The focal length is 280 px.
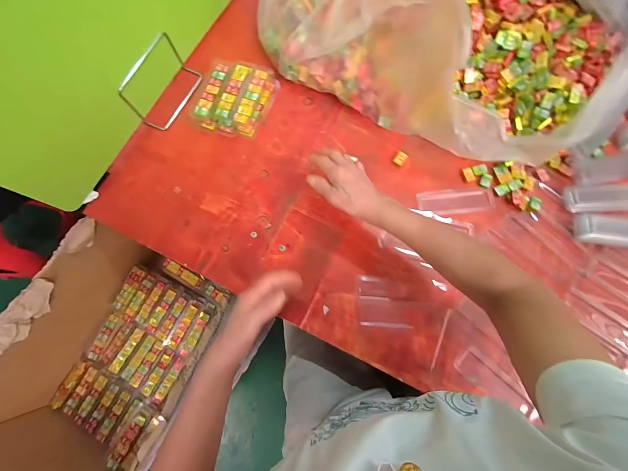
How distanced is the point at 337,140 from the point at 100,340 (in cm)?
81.9

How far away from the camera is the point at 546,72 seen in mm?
505

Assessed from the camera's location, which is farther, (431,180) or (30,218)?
(30,218)

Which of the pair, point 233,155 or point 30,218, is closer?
point 233,155

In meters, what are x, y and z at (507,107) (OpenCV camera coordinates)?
(0.362, -0.239, 0.528)

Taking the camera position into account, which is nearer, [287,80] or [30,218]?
[287,80]

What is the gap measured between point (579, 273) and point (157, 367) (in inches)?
37.84

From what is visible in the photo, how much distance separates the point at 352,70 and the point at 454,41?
207 millimetres

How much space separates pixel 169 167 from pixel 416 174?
478 mm

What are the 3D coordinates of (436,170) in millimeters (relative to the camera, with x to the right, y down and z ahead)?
(233, -125, 540)

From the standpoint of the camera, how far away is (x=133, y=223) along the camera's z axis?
20.47 inches

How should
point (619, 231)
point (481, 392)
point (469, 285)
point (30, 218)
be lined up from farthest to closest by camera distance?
point (30, 218)
point (619, 231)
point (481, 392)
point (469, 285)

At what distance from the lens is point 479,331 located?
46.5 centimetres

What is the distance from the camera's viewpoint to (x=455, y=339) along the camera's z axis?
468 millimetres

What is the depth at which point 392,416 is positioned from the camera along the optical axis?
279 mm

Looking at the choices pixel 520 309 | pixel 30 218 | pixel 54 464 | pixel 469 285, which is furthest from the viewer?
pixel 30 218

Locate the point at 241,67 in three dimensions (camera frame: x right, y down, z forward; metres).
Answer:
(-0.143, -0.333, 0.560)

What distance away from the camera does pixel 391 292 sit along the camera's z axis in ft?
1.589

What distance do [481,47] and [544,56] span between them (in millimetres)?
108

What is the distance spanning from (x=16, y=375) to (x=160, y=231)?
639mm

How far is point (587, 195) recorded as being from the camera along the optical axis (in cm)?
56.9

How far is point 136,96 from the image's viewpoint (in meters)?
0.528

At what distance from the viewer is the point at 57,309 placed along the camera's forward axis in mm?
807
